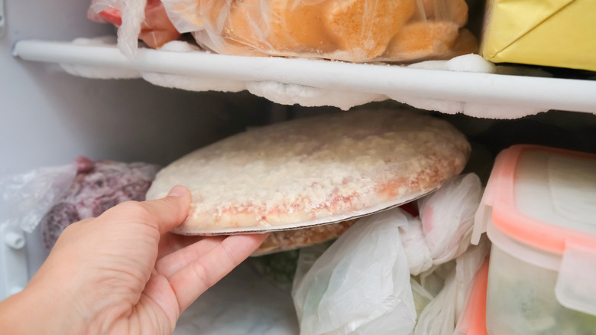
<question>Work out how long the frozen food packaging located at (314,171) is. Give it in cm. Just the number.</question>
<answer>24.9</answer>
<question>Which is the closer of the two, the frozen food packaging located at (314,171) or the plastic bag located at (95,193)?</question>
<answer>frozen food packaging</answer>
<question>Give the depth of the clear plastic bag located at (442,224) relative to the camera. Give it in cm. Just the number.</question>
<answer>37.7</answer>
